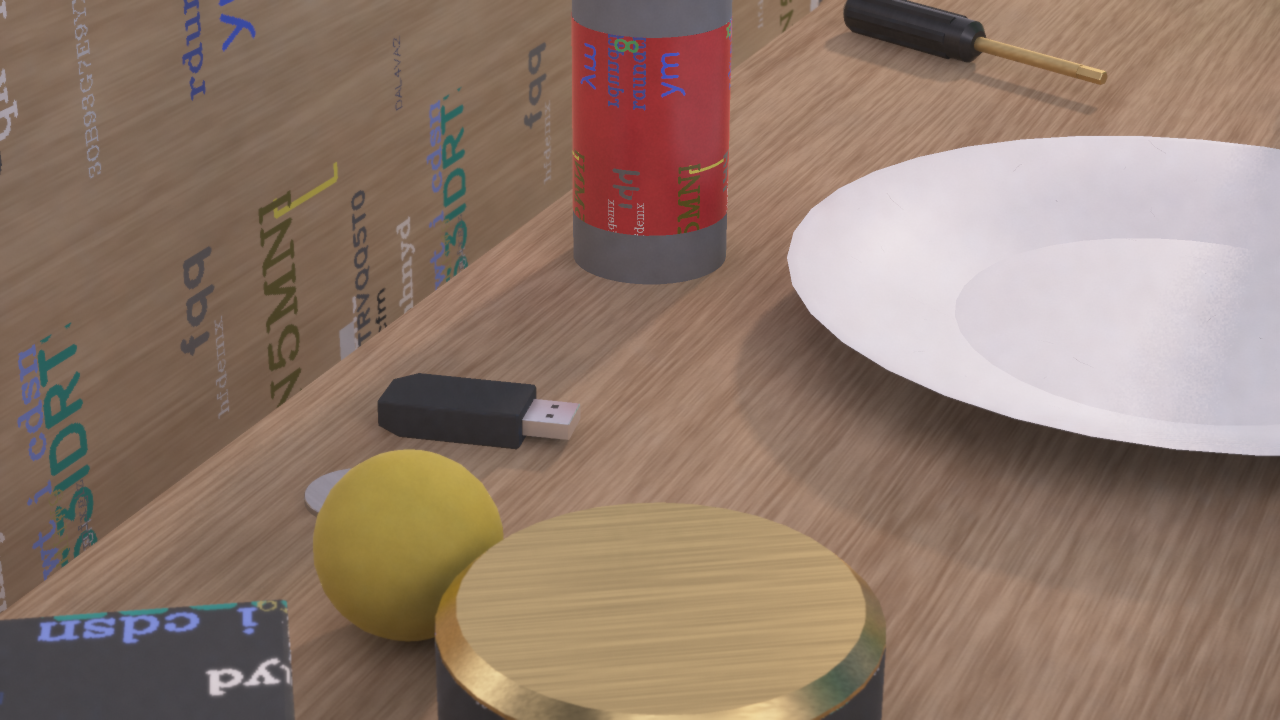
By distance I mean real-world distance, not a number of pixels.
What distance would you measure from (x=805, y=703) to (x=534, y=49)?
0.817 meters

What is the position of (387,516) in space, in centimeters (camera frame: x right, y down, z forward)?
(-5.1, 3.1, 46.6)

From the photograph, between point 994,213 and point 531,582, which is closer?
point 531,582

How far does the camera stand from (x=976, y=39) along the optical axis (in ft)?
2.763

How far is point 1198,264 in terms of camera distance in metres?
0.667

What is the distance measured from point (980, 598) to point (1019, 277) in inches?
6.82

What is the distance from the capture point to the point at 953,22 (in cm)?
84.5

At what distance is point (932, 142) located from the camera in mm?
772

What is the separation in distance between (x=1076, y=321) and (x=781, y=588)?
0.218 metres

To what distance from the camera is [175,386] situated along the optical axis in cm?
94.1

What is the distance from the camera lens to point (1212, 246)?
0.680 m

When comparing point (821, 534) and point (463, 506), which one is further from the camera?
point (821, 534)

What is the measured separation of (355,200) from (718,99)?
0.428m

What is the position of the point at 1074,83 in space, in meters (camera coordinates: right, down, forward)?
(0.156, -0.099, 0.830)

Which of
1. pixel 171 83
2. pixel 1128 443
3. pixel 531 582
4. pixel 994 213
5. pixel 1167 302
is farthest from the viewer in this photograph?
pixel 171 83

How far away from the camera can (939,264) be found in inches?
25.86

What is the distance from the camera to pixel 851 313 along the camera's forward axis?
604 mm

